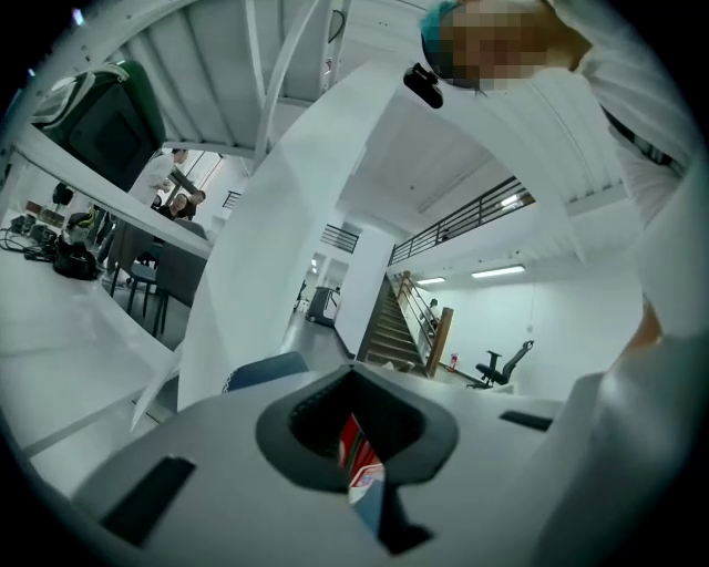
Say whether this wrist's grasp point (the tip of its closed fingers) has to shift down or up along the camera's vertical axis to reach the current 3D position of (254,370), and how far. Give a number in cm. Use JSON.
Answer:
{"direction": "down", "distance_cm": 11.0}

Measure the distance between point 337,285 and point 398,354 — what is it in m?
3.509

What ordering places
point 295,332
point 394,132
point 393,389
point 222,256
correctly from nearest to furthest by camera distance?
point 393,389 → point 222,256 → point 295,332 → point 394,132

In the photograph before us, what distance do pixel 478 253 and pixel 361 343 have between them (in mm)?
2666

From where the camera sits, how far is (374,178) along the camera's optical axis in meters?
5.199

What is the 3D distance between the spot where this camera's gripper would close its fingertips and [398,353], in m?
2.938

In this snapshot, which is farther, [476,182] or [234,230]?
[476,182]

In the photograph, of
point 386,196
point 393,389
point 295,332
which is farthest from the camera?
point 386,196

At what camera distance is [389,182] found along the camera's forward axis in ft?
16.913

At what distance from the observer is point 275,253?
14.28 inches

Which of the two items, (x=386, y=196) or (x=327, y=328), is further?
(x=386, y=196)

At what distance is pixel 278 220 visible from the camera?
0.368 m

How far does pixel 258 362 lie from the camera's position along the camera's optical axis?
28.5 cm

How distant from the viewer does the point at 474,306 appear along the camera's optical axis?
3.364 meters

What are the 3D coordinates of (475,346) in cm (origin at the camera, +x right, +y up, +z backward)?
(260.7, -133.1, -297.7)

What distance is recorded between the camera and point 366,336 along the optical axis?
2.269m

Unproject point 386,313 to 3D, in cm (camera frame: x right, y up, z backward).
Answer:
(72.9, -67.3, -363.0)

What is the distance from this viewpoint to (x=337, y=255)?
228.97 inches

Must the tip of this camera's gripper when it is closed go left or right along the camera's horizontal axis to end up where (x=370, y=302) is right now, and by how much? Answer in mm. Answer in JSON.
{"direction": "right", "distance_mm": 254}

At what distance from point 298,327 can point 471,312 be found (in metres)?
3.826

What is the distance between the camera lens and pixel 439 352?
2548 millimetres

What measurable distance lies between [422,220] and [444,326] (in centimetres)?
477.4

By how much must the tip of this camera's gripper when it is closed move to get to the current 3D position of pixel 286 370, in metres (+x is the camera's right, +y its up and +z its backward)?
(-0.167, -0.154, -0.249)

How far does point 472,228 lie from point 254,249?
3.526 m

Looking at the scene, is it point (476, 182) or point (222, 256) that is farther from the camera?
point (476, 182)

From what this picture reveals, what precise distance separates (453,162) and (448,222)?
6.128 ft

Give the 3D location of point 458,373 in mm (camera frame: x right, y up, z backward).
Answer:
(2306, -1986, -3070)
